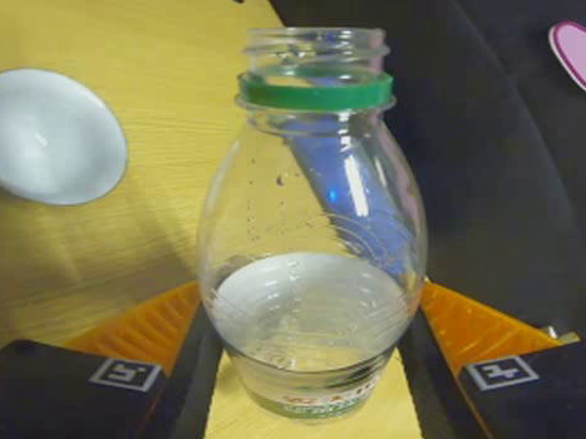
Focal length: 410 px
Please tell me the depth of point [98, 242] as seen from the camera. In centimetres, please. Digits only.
21.6
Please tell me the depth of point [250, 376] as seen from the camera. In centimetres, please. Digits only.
12.5
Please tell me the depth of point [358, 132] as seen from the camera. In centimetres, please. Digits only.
8.7
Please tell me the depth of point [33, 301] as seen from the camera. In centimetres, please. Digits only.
16.9
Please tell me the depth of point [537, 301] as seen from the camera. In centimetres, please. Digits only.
47.9
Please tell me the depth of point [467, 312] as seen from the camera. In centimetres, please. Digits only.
11.7
